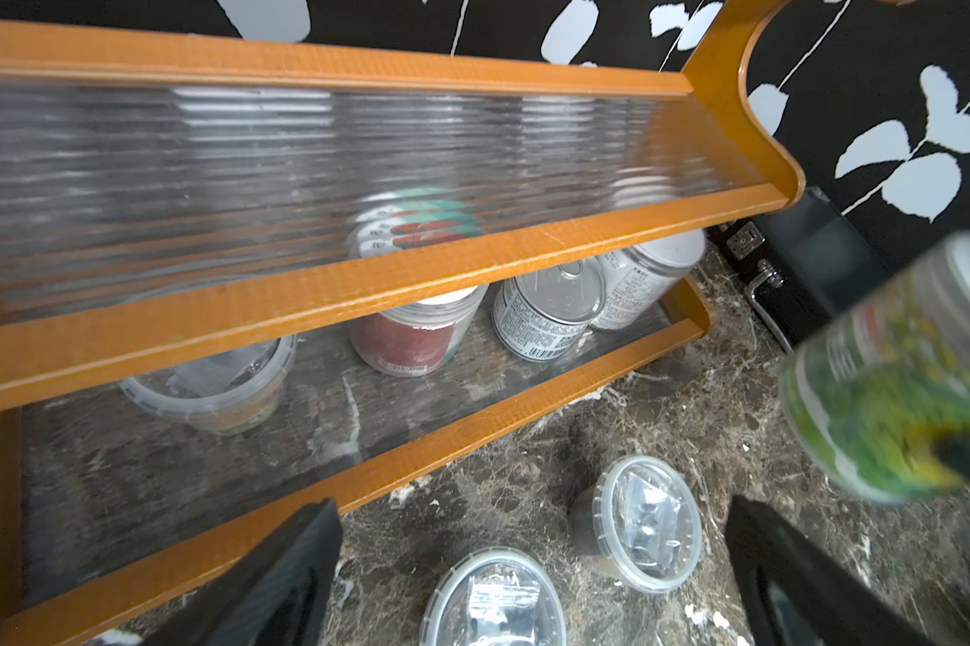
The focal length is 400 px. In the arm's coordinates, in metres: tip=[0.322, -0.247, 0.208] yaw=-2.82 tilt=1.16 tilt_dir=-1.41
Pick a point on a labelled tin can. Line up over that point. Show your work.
Labelled tin can: at (546, 305)
Where the gripper would land: (418, 580)
Error right in the image ≈ 0.052 m
Error up in the image ≈ 0.146 m
Image right, in the arm's axes = (cos(yaw), sin(yaw)) = (cos(-2.82), sin(-2.82)) = (-0.949, -0.316)
Image up, in the arm's axes = (-sin(yaw), cos(yaw)) = (0.316, -0.949)
Move = error right × image right + error up × image up = 0.052 × (-0.949, -0.316) + 0.146 × (0.316, -0.949) = (-0.003, -0.155) m
New position = tip + move = (0.322, -0.247) + (-0.003, -0.155) = (0.319, -0.402) m
Length of the move = √((-0.003)² + (-0.155)²) = 0.155 m
Lined up to begin with (within 0.02 m)? 0.155 ≥ 0.02, so no
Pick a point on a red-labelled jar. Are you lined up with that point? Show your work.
Red-labelled jar: at (406, 339)
Where the gripper would land: (418, 580)
Error right in the image ≈ -0.035 m
Error up in the image ≈ 0.107 m
Image right, in the arm's axes = (cos(yaw), sin(yaw)) = (cos(-2.82), sin(-2.82)) = (-0.949, -0.316)
Image up, in the arm's axes = (-sin(yaw), cos(yaw)) = (0.316, -0.949)
Move = error right × image right + error up × image up = -0.035 × (-0.949, -0.316) + 0.107 × (0.316, -0.949) = (0.067, -0.090) m
New position = tip + move = (0.322, -0.247) + (0.067, -0.090) = (0.389, -0.337) m
Length of the move = √(0.067² + (-0.090)²) = 0.112 m
Lined up (within 0.02 m)? 0.112 ≥ 0.02, so no
